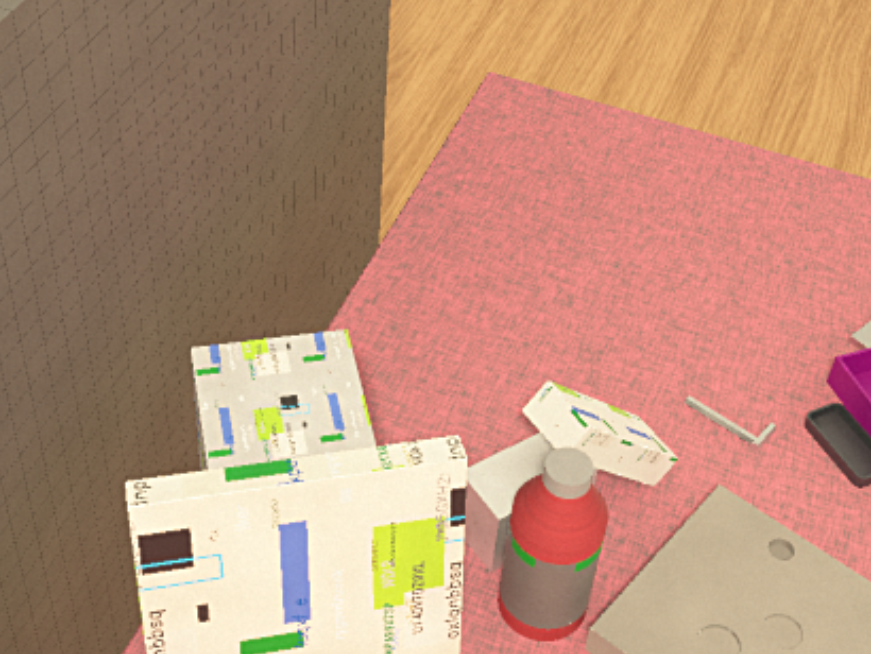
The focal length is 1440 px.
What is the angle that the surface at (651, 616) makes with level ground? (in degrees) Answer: 0
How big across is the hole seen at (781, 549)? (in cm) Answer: 1.8
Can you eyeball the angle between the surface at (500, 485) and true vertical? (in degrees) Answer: 90
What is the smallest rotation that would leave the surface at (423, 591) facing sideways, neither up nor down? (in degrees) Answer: 11
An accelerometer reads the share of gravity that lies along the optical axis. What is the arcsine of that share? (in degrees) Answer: 46
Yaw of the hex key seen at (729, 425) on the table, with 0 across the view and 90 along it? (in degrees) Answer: 40
